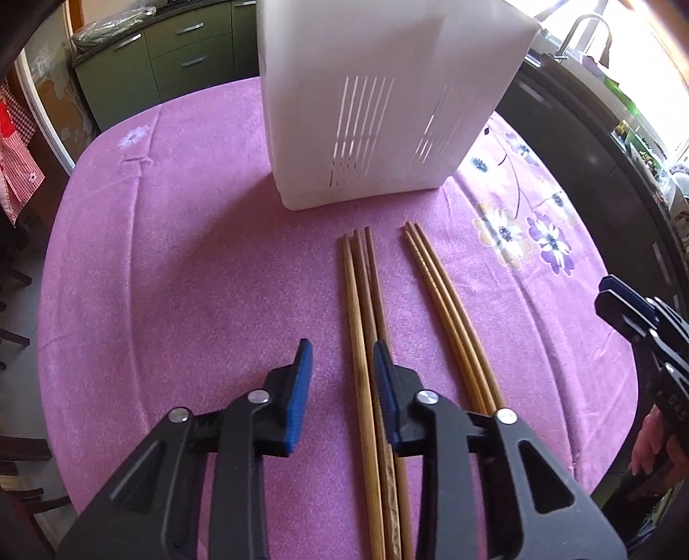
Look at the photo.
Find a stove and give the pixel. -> This image doesn't seem to have a stove in it.
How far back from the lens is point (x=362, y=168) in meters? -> 0.149 m
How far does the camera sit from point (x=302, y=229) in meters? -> 0.168 m
